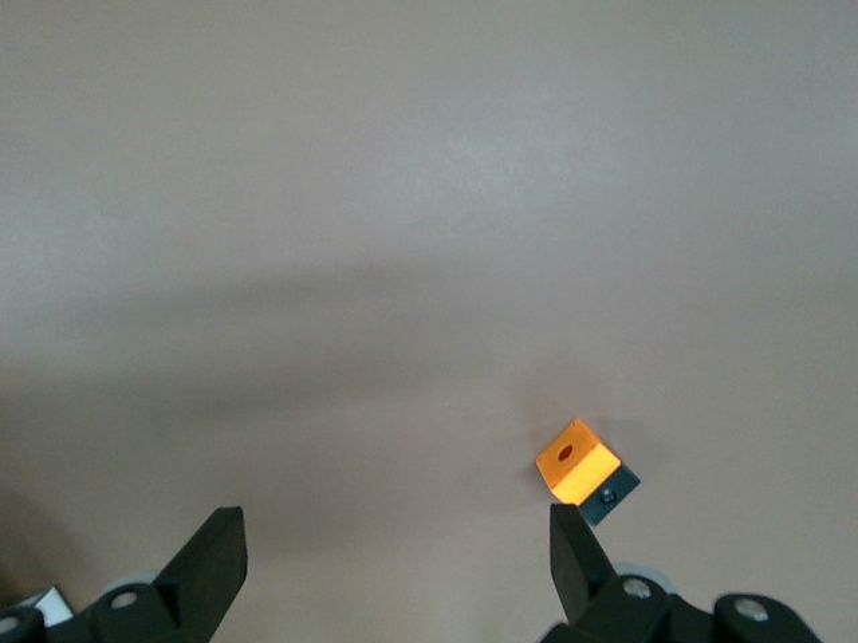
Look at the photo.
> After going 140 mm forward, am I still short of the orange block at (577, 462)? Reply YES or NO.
YES
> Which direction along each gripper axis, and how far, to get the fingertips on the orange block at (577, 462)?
You'd move 16.3 cm right, 12.6 cm down and 35.5 cm forward.
